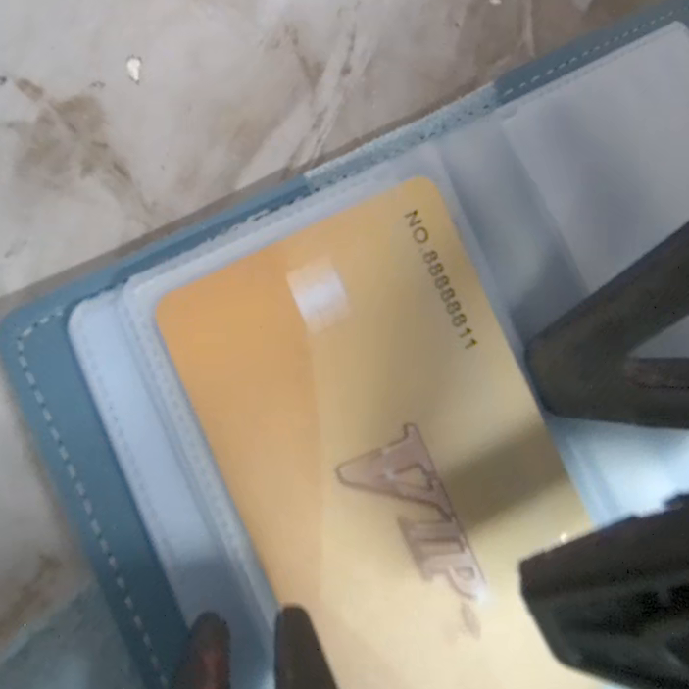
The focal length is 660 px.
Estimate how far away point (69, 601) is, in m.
0.10
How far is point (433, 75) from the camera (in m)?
0.13
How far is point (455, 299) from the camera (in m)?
0.11
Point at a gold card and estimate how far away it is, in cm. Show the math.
Location: (337, 348)
Edges: (266, 572), (551, 442)
Apparent size = √((551 − 266)² + (572 − 442)²) = 313 px
Real size ≈ 5.3 cm
Depth = focal length × real size / apparent size = 660 × 5.3 / 313 = 11.2 cm
